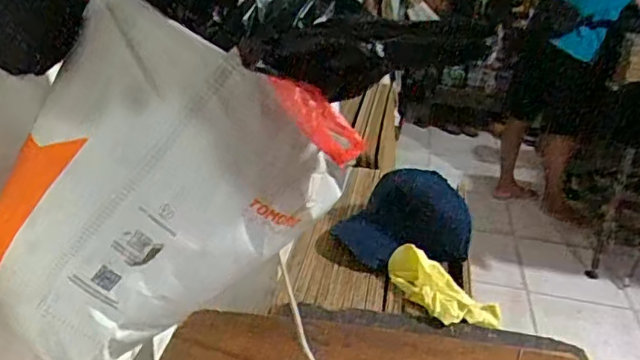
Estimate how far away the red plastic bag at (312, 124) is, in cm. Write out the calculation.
Edge pixels: (271, 75), (349, 163)
Actual size ≈ 7.6 cm
Size in the image = √((349 − 271)² + (163 − 75)²) = 118 px
Focal length ≈ 580 px
Depth = focal length × actual size ÷ size in the image = 580 × 7.6 ÷ 118 = 37.4 cm
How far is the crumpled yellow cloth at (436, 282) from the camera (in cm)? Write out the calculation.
Edge pixels: (392, 253), (498, 328)
Actual size ≈ 19.7 cm
Size in the image = √((498 − 392)² + (328 − 253)²) = 130 px
Depth = focal length × actual size ÷ size in the image = 580 × 19.7 ÷ 130 = 87.9 cm
